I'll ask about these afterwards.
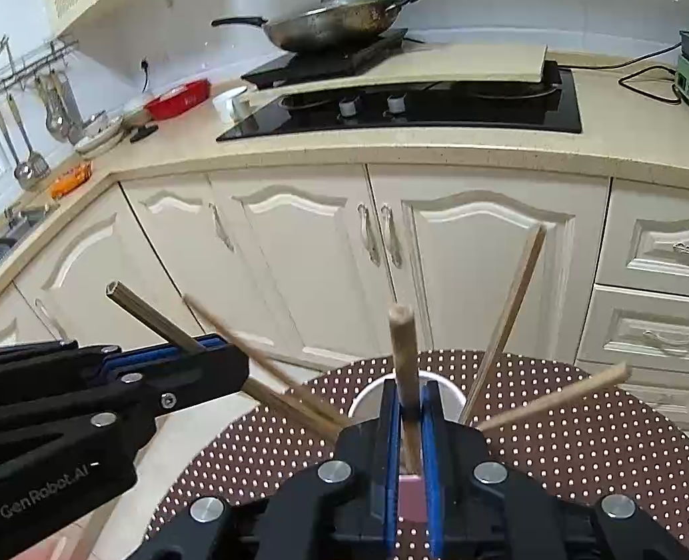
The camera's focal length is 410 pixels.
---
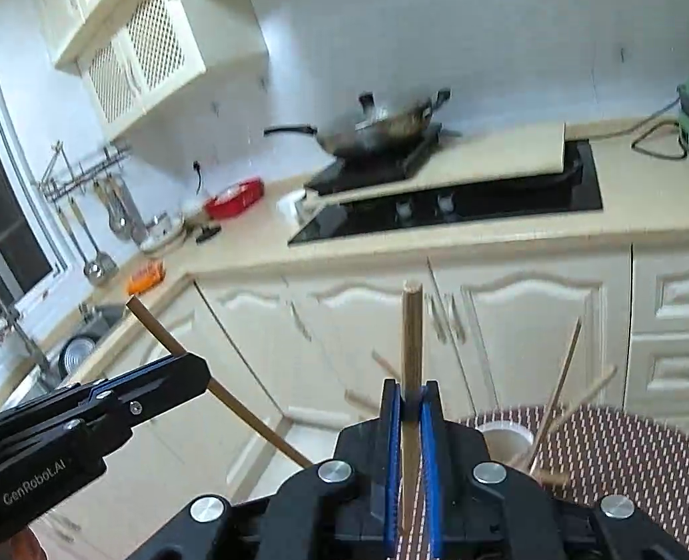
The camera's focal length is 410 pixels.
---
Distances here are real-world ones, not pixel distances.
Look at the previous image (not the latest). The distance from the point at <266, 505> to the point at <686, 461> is 364mm.
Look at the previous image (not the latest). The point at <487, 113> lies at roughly 638mm from the camera.
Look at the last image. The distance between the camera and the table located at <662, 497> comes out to 290mm.
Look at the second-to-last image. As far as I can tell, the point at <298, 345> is 1217mm from the camera.
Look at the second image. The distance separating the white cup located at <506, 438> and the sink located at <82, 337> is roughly 1248mm.
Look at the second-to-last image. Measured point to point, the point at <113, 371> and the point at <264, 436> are 294mm apart.
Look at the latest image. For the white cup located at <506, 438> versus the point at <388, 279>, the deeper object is the point at <388, 279>.
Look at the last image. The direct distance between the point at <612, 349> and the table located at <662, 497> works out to 493mm.
